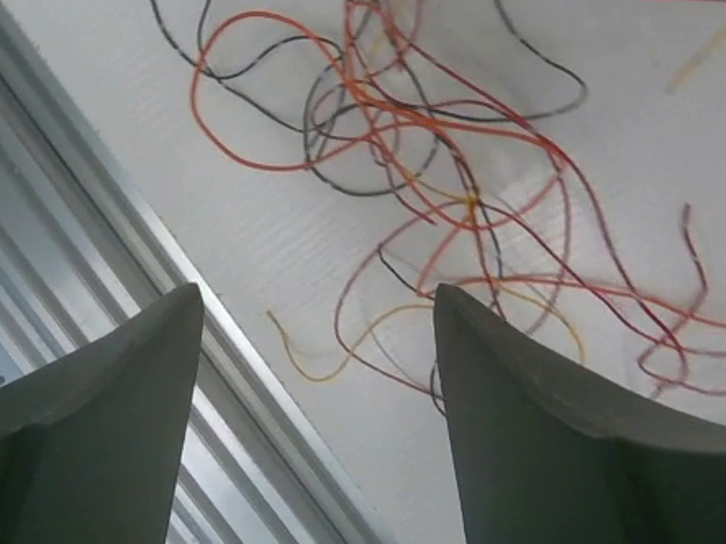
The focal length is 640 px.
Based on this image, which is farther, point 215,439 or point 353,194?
point 215,439

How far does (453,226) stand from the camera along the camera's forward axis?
29.6 cm

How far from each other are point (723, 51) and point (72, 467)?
0.925ft

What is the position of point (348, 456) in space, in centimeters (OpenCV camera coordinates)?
(-0.8, 9.6, 34.1)

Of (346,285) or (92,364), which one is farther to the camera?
(346,285)

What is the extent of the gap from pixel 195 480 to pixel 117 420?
291 mm

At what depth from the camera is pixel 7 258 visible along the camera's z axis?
0.33 metres

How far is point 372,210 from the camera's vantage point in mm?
299

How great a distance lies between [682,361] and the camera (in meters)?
0.30

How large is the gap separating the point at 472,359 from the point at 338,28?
0.670 feet

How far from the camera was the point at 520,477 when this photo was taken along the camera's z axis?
8.9cm

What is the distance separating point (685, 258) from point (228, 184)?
209 millimetres

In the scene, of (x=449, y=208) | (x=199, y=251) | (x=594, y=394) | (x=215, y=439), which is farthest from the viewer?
(x=215, y=439)

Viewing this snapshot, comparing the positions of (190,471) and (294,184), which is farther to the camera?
(190,471)

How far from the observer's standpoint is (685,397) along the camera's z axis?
0.31 metres

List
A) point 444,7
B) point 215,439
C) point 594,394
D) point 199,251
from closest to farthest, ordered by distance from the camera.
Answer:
point 594,394 → point 444,7 → point 199,251 → point 215,439

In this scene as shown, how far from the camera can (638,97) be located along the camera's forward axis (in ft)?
0.88

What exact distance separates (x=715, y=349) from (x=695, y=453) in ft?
0.90

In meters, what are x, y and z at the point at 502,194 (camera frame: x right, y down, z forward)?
(0.062, -0.036, 0.288)

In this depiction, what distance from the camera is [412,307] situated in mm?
311

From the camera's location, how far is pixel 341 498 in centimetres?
35.1

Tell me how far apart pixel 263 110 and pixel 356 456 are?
0.18 metres

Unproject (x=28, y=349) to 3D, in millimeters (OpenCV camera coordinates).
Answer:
(-186, 43, 346)
